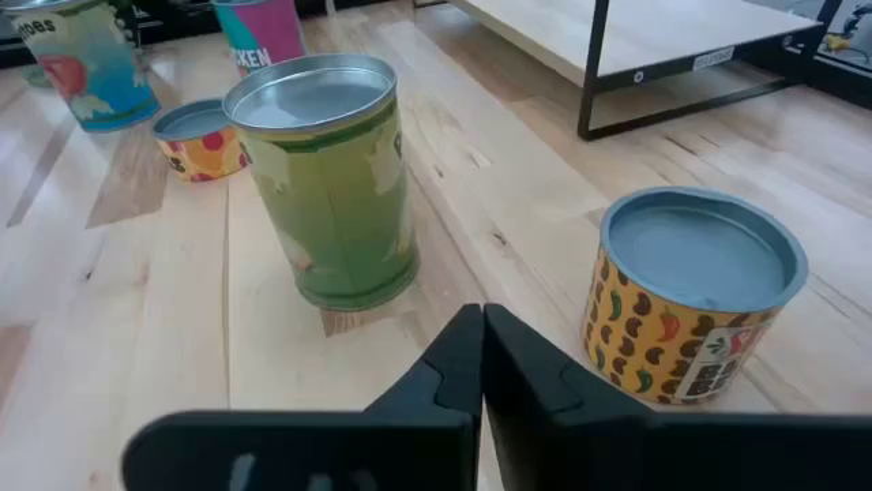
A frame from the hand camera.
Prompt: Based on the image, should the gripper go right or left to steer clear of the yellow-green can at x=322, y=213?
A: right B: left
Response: A

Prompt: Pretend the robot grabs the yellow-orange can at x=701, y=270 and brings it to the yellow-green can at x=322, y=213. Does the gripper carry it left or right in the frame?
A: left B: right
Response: A

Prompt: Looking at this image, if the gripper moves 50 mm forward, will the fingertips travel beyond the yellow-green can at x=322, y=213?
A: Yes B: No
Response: B

